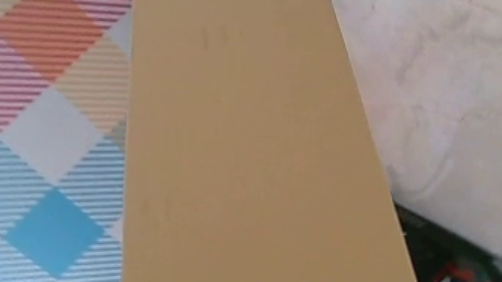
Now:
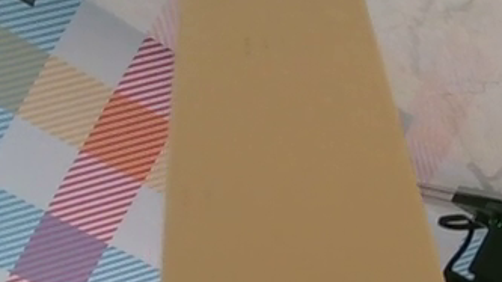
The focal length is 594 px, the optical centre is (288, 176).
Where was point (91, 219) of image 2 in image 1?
out of view
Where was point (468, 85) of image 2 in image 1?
[447, 108]
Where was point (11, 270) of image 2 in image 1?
out of view
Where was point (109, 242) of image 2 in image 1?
out of view
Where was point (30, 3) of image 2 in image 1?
out of view
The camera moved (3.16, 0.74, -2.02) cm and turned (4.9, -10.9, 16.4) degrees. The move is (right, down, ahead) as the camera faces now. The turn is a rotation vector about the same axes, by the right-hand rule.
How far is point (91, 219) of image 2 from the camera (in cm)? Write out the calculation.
Same point in image 1: out of view, so can't triangulate
Estimated depth ~ 74.8 cm
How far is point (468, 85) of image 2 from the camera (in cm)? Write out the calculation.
Same point in image 1: (447, 108)
Lens distortion: small
Without the rotation = (447, 108) rotated by (-4.9, 10.9, -16.4) degrees = (552, 94)
Shift in x = 552 - 468 = 84 px
Pixels from centre = 552 - 288 = 264 px
Depth = (focal length * move right - pixels from centre * move ahead) / shift = (594 * 3.16 - 264 * (-2.02)) / 84 = (1877.04 - (-533.28)) / 84 = 2410.32 / 84 = 28.7 cm
